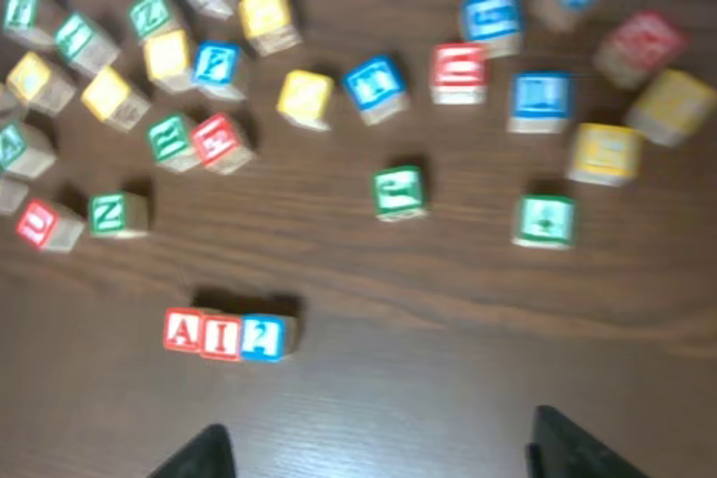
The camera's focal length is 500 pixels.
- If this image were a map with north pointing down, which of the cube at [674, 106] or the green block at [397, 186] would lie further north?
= the green block
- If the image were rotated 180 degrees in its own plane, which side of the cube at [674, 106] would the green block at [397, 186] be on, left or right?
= right
